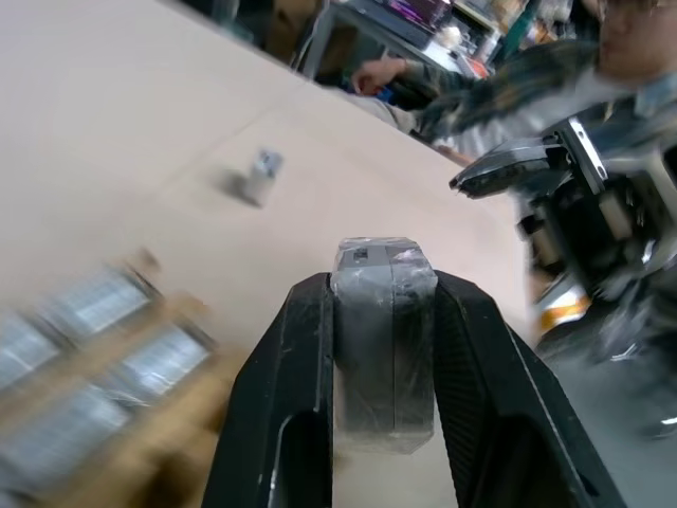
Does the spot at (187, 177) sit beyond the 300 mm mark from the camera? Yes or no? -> yes
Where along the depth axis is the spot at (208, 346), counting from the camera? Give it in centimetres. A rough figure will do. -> 22 cm
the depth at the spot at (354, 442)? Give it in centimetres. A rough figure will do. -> 9 cm
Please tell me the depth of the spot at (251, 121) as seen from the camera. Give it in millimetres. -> 482 mm
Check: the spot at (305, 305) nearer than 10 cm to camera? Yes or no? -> yes
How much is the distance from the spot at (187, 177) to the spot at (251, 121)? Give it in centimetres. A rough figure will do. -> 15 cm
